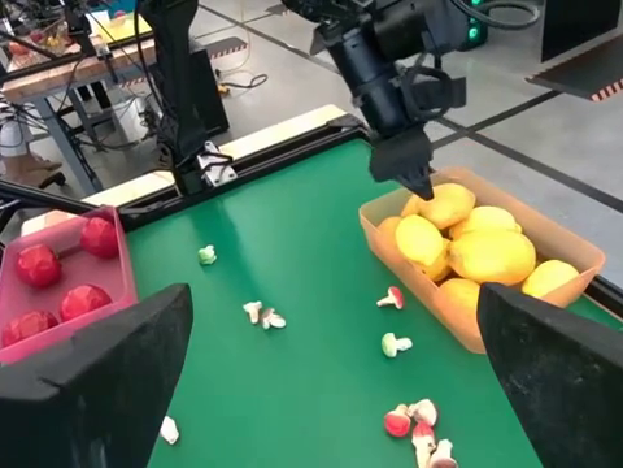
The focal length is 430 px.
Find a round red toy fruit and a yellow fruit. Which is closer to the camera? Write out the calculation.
Round red toy fruit: pixel (36, 265), depth ≈ 68.0 cm
Yellow fruit: pixel (489, 254), depth ≈ 50.2 cm
Compare the depths: 50.2 < 68.0
Closer to the camera: yellow fruit
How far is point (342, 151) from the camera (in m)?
0.877
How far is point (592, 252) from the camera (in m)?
0.485
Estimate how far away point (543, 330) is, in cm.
8.1
